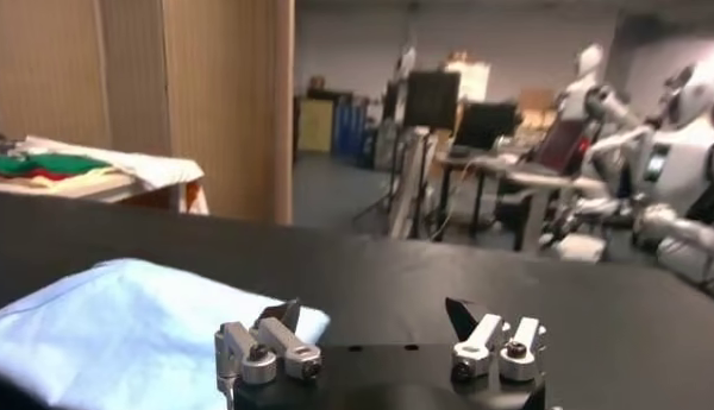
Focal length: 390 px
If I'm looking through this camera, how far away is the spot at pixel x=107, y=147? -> 7.2 ft.
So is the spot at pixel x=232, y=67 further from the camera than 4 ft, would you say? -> Yes.
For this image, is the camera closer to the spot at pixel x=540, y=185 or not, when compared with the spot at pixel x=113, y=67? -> Yes.
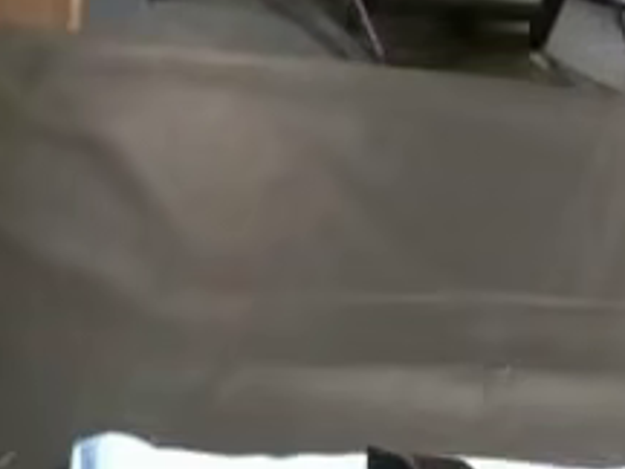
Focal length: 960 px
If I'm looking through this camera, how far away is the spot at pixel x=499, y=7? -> 8.4 ft.
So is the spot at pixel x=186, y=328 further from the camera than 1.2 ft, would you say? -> No.
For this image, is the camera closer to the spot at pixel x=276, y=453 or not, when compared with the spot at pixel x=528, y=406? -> Yes.
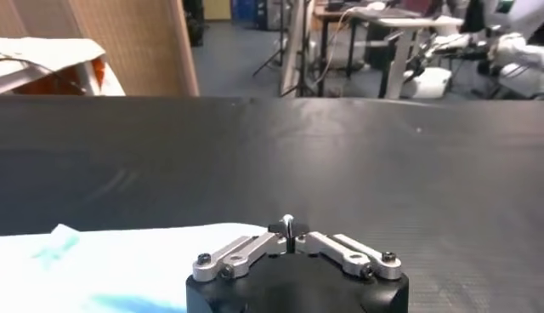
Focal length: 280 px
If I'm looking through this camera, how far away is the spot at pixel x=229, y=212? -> 0.9 ft.
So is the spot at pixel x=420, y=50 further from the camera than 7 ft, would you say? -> No.
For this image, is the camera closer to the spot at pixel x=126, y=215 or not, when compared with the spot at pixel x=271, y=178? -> Yes.
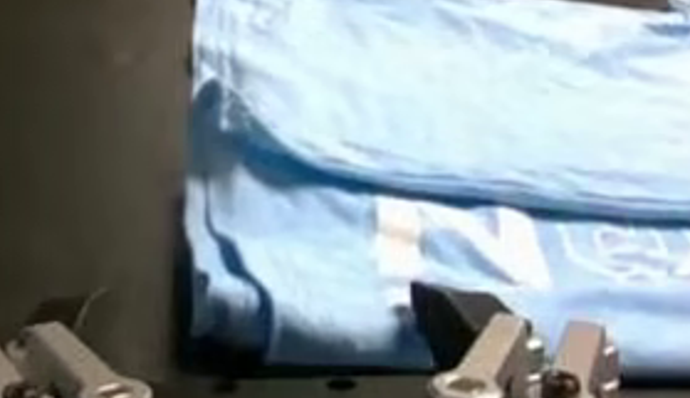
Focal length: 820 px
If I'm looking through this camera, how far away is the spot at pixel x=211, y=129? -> 1.0 ft.
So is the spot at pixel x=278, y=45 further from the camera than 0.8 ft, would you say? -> Yes.
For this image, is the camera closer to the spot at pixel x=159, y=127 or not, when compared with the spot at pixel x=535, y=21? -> Yes.
